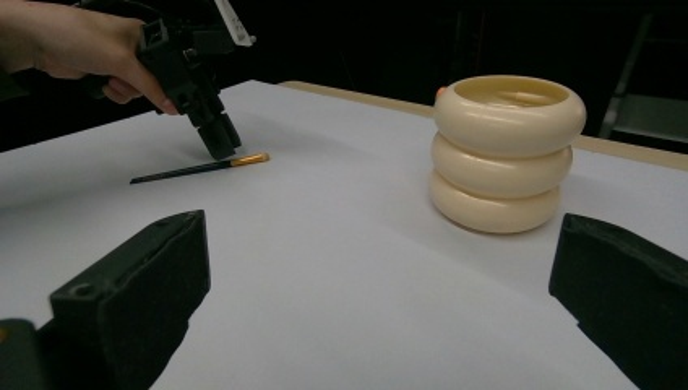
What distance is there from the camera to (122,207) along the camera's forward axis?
1.122 feet

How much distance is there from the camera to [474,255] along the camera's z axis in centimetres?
25.2

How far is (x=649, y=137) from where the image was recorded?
1351 millimetres

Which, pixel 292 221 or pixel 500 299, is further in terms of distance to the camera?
pixel 292 221

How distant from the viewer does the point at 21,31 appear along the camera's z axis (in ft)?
0.930

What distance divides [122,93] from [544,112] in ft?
1.220

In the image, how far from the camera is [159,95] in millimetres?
332

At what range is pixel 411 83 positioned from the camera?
4.788 ft

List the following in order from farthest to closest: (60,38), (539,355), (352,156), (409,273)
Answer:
(352,156), (60,38), (409,273), (539,355)

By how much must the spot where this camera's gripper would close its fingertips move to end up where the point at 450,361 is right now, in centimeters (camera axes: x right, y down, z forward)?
(4.8, 8.0, 7.5)

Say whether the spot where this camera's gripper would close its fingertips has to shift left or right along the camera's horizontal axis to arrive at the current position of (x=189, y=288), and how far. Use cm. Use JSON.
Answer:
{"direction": "left", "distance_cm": 4.4}

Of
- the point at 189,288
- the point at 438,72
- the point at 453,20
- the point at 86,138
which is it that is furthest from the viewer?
the point at 453,20

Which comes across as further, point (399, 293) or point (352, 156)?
point (352, 156)

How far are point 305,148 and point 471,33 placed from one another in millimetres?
1583

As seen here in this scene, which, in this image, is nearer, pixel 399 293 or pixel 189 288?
pixel 189 288

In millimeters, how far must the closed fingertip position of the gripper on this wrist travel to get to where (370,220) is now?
185

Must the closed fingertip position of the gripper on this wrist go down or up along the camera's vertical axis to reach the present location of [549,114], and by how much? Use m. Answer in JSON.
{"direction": "up", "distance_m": 0.060}

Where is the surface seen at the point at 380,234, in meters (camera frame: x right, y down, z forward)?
(0.030, 0.031, 0.281)

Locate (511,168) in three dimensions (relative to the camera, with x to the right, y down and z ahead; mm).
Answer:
(114, -19, 237)

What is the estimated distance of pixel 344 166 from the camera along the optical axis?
37.9cm

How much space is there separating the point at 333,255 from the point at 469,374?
0.394ft

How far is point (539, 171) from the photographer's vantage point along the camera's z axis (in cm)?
23.7

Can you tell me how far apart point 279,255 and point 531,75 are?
1.553 metres

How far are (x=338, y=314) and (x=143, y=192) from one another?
0.261 m

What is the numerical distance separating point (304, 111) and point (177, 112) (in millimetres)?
229

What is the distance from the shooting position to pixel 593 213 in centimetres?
28.4

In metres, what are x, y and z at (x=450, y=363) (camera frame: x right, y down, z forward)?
(0.057, 0.089, 0.186)
